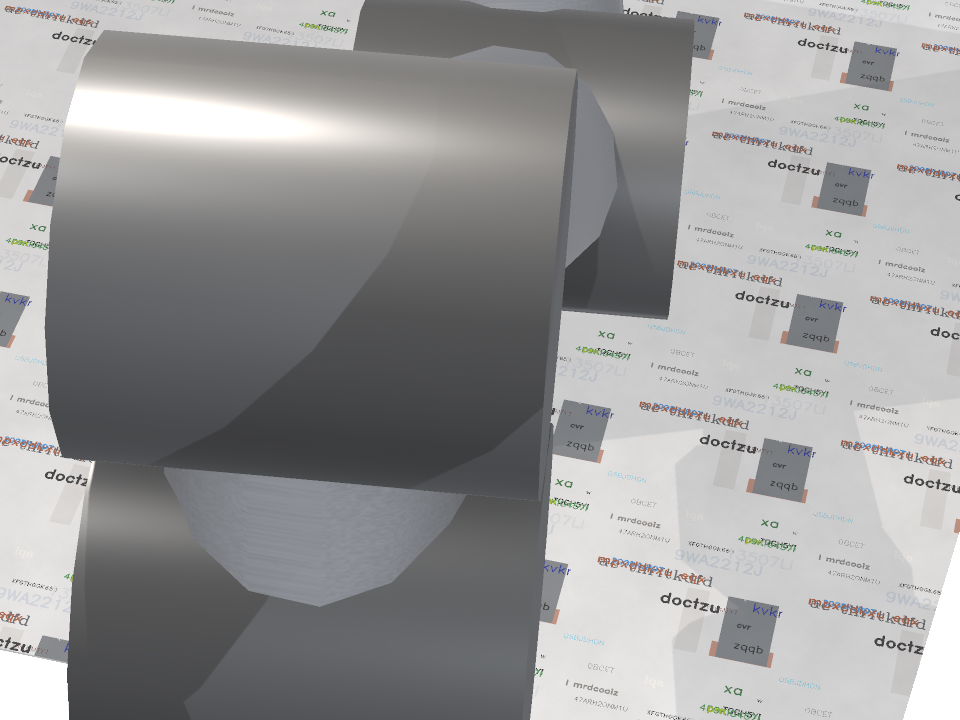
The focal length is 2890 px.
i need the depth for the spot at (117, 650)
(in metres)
About 0.697 metres.
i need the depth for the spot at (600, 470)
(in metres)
About 2.093 metres.
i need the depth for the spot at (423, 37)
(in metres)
About 0.949 metres.
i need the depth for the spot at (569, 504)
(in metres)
About 2.071 metres.
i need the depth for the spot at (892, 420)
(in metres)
About 2.131 metres.
